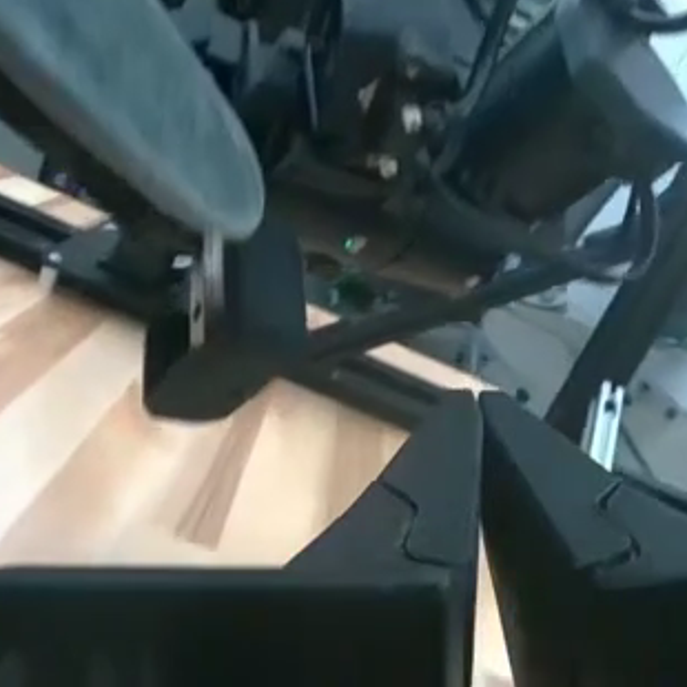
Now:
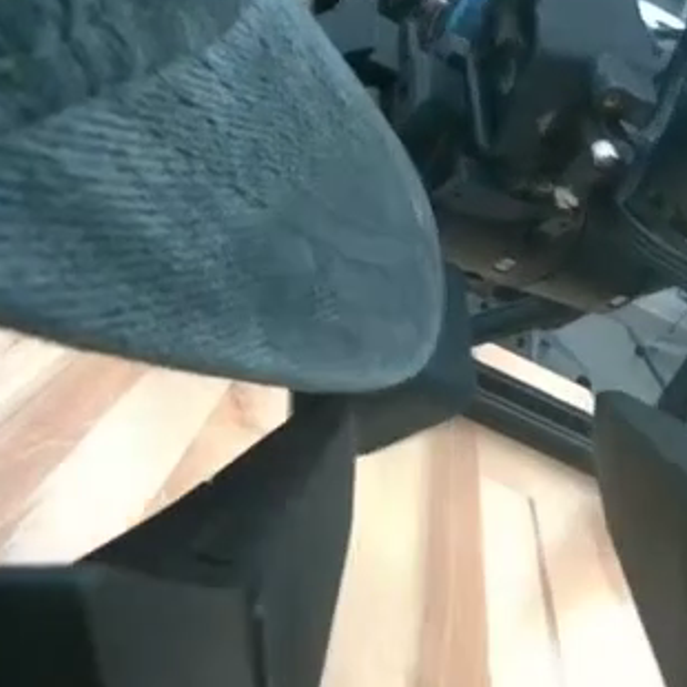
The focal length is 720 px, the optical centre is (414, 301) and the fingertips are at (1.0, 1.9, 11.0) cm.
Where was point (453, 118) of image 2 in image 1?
[286, 100]
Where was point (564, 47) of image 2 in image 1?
[369, 24]
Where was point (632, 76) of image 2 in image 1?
[431, 48]
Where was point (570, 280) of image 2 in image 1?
[423, 262]
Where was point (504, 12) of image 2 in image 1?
[327, 4]
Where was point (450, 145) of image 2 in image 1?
[287, 126]
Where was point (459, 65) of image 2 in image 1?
[297, 57]
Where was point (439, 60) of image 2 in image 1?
[280, 53]
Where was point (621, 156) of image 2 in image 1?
[427, 121]
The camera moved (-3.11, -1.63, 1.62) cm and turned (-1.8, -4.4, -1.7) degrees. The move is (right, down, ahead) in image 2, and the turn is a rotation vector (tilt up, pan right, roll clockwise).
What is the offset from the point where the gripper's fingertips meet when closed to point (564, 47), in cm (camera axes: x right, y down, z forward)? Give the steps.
In image 1: (369, 24)
Lens distortion: small
Corrected for the turn = (369, 24) rotated by (1.8, 4.4, 1.7) degrees = (433, -2)
Disparity in x = 433 − 564 = -131 px
Pixels from centre = 433 − 414 = 19 px
Depth = (focal length × move right − pixels from centre × move ahead) / disparity = (720 × (-3.11) − 19 × 1.62) / (-131) = (-2239.2 − 30.78) / (-131) = -2269.98 / (-131) = 17.3 cm
Right of the camera = (x − centre x) × depth / focal length = (564 − 414) × 17.3 / 720 = 3.6 cm
Down from the camera = (y − centre y) × depth / focal length = (47 − 301) × 17.3 / 720 = -6.1 cm
From the fingertips = (right, down, depth) − fingertips = (3.6, -6.1, 17.3) − (1.0, 1.9, 11.0) = (2.6, -8.0, 6.3) cm
Between the fingers? no
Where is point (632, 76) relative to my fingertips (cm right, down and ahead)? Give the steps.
In image 1: (431, 48)
Lens distortion: small
Corrected for the turn = (431, 48) rotated by (1.8, 4.4, 1.7) degrees = (495, 22)
Disparity in x = 495 − 632 = -137 px
Pixels from centre = 495 − 414 = 81 px
Depth = (focal length × move right − pixels from centre × move ahead) / disparity = (720 × (-3.11) − 81 × 1.62) / (-137) = (-2239.2 − 131.22) / (-137) = -2370.42 / (-137) = 17.3 cm
Right of the camera = (x − centre x) × depth / focal length = (632 − 414) × 17.3 / 720 = 5.2 cm
Down from the camera = (y − centre y) × depth / focal length = (76 − 301) × 17.3 / 720 = -5.4 cm
From the fingertips = (right, down, depth) − fingertips = (5.2, -5.4, 17.3) − (1.0, 1.9, 11.0) = (4.2, -7.3, 6.3) cm
Between the fingers? no
